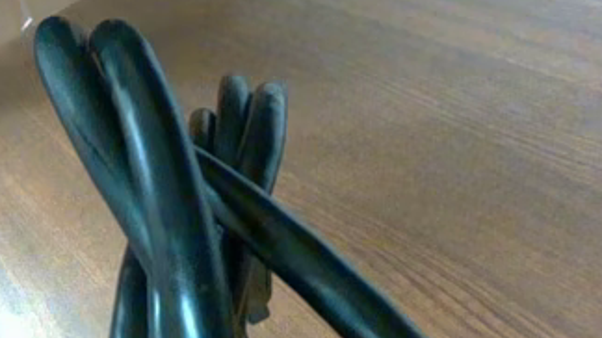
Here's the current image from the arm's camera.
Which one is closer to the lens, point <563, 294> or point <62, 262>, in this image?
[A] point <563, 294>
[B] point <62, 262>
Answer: [A]
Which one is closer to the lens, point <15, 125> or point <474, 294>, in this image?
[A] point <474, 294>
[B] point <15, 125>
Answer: [A]
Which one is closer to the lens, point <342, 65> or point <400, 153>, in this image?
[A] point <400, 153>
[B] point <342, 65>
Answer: [A]
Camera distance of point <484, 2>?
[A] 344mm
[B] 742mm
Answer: [B]
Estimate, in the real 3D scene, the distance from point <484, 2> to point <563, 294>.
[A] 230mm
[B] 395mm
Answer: [B]
